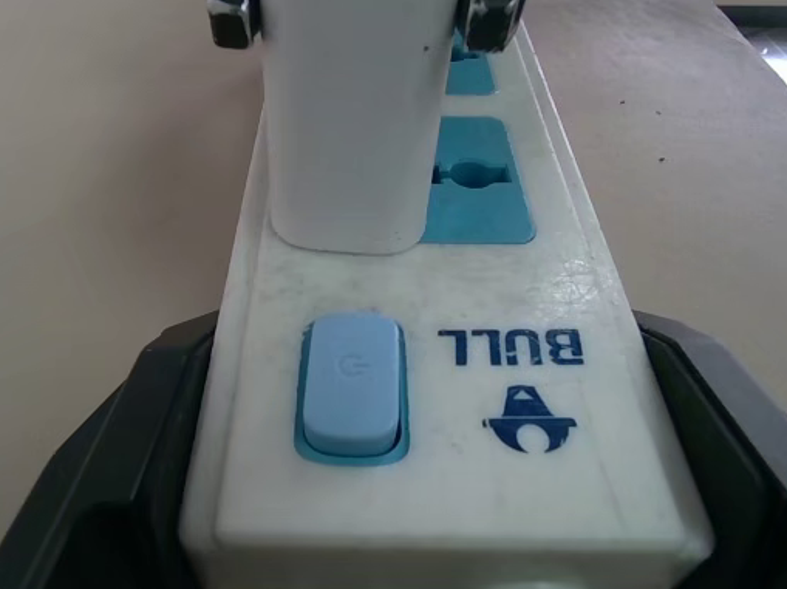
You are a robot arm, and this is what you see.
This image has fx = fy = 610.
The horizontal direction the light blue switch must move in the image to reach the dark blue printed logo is right.
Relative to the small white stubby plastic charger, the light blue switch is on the left in the image.
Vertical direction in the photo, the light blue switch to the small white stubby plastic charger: down.
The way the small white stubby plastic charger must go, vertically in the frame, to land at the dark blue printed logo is up.
